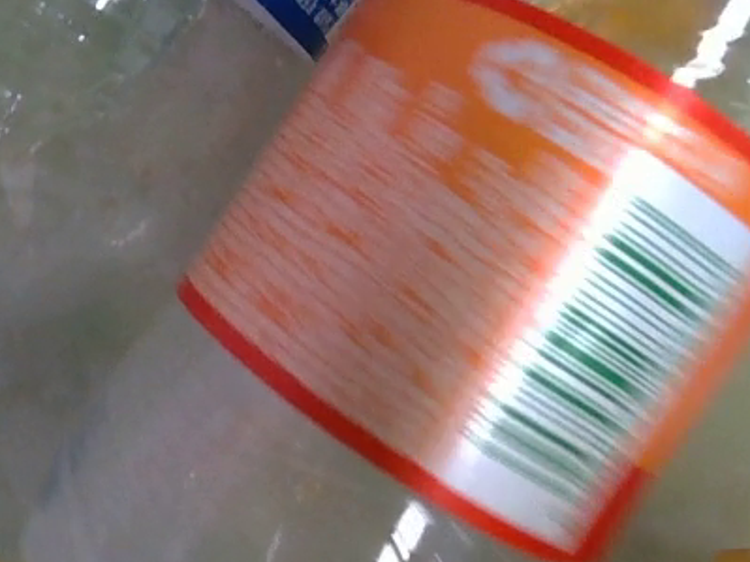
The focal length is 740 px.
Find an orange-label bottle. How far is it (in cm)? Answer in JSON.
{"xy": [499, 256], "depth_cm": 6.2}
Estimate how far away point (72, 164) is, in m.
0.142
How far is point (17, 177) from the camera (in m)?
0.146
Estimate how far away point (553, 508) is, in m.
0.067
